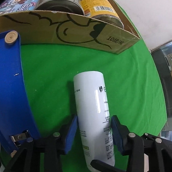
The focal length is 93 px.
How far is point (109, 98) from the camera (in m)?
0.171
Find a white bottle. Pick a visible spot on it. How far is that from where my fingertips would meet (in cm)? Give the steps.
Where the fingertips would meet: pixel (93, 116), depth ≈ 13.1 cm
White bottle: pixel (93, 108), depth ≈ 10.9 cm
Forward = object depth − fingertip depth = 10.9 − 13.1 = -2.2 cm
Right of the fingertips ≈ 0.0 cm
Down from the fingertips ≈ -1.5 cm
Straight-line distance = √(forward² + right² + down²) = √((-2.2)² + 0.0² + (-1.5)²) = 2.7 cm
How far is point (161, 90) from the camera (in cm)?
38.2
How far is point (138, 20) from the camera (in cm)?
90.6
